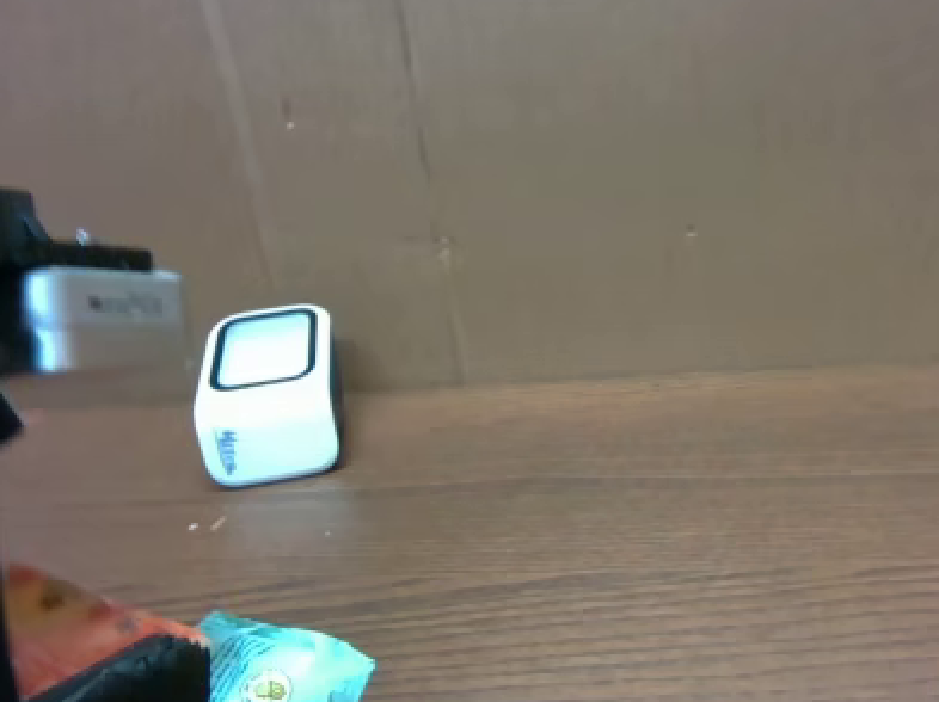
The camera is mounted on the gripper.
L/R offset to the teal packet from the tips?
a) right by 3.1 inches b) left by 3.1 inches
b)
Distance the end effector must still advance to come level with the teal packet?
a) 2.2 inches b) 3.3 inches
b)
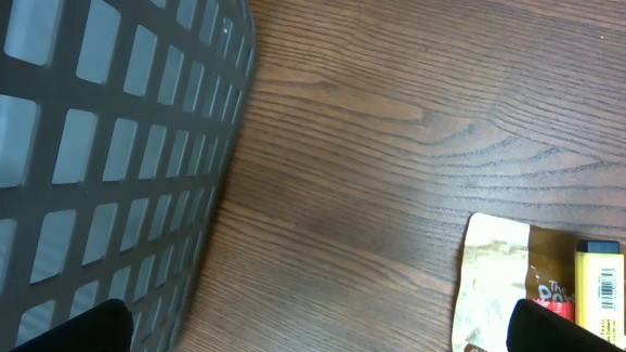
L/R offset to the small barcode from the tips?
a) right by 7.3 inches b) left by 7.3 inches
a)
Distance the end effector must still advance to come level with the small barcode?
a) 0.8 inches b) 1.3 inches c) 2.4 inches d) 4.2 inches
d)
